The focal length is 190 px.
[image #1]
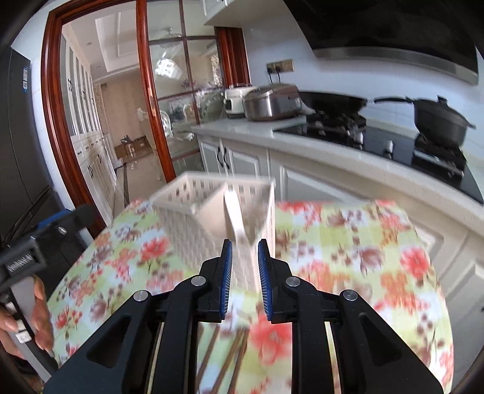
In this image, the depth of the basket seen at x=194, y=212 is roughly 198 millimeters.
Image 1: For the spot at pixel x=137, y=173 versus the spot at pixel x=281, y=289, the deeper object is the spot at pixel x=137, y=173.
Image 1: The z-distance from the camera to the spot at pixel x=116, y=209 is 2073 millimeters.
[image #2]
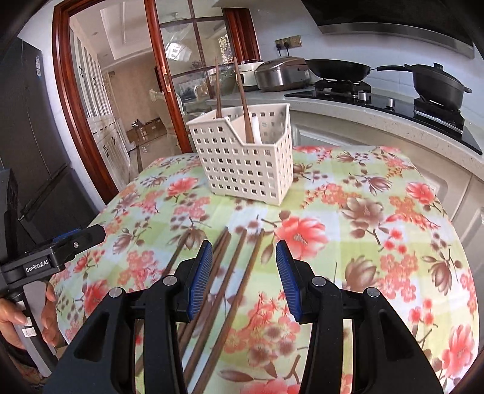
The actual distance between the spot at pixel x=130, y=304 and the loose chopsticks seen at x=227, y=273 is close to 164 millimeters.
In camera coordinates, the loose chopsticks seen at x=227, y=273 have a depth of 218 millimeters.
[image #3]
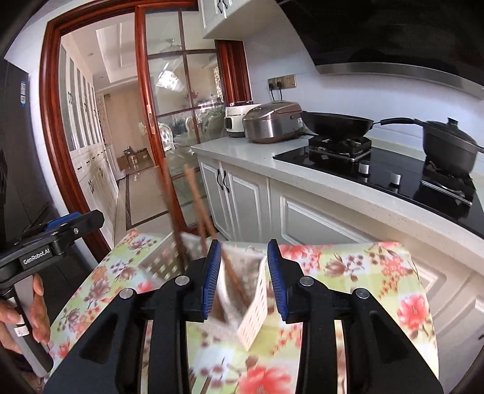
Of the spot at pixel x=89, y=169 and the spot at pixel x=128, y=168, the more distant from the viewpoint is the spot at pixel x=128, y=168.
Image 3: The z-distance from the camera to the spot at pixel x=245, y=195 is 896 millimeters.
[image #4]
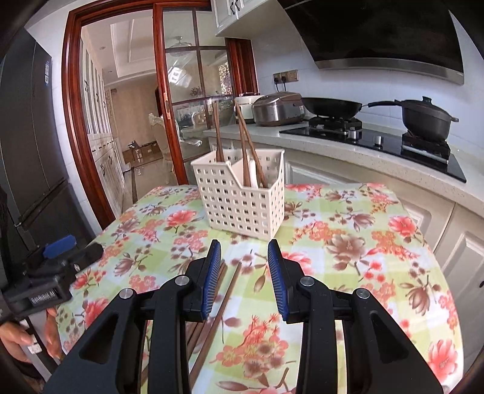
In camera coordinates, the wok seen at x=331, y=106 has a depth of 658 millimeters.
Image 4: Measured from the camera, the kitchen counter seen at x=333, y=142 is 575 millimeters away.
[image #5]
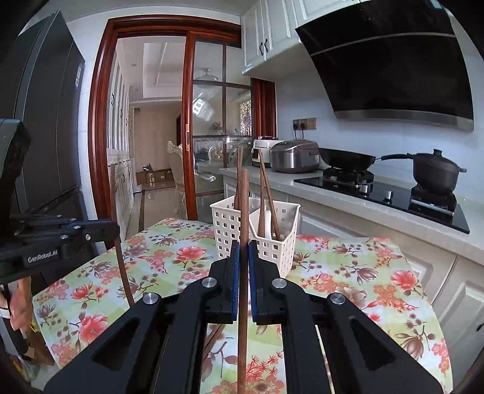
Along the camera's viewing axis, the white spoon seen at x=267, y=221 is 356 millimeters out.
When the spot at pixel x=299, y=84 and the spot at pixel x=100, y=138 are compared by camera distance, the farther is the spot at pixel x=299, y=84.
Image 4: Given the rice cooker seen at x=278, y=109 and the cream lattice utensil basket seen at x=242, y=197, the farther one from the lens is the rice cooker.
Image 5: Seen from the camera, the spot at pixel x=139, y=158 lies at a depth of 5102 millimeters.
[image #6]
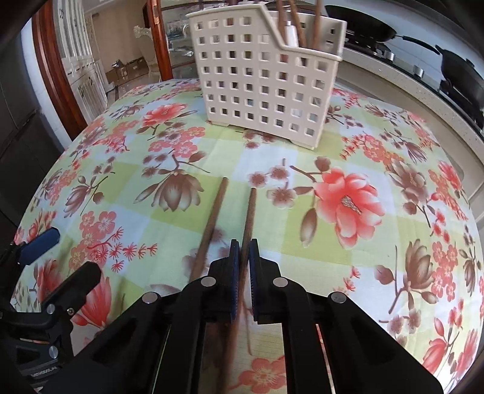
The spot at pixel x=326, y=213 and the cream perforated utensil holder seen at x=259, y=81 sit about 136 millimeters from each other.
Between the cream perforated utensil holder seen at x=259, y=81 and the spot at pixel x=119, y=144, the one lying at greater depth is the spot at pixel x=119, y=144.
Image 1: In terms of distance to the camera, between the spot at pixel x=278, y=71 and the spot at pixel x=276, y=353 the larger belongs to the spot at pixel x=278, y=71.
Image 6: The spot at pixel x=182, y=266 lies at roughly 126 millimeters from the camera.
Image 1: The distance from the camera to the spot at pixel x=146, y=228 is 429 millimeters.
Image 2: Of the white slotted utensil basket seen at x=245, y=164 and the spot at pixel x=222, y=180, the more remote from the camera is the spot at pixel x=222, y=180.
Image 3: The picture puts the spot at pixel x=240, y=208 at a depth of 1001 millimeters.
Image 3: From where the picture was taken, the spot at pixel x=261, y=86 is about 1256 millimeters away.
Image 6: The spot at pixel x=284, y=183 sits 167 millimeters from the camera.
